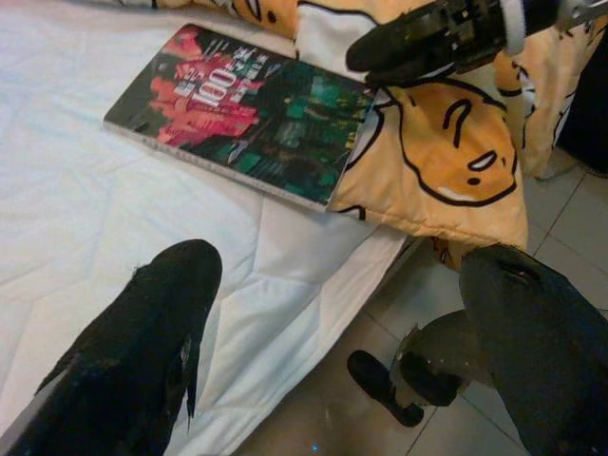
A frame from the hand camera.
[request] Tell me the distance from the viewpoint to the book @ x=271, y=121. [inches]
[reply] 13.1
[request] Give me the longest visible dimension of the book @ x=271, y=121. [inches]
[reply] 7.7
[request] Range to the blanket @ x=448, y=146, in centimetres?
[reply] 37.4
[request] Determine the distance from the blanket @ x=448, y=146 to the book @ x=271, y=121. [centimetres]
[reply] 17.1
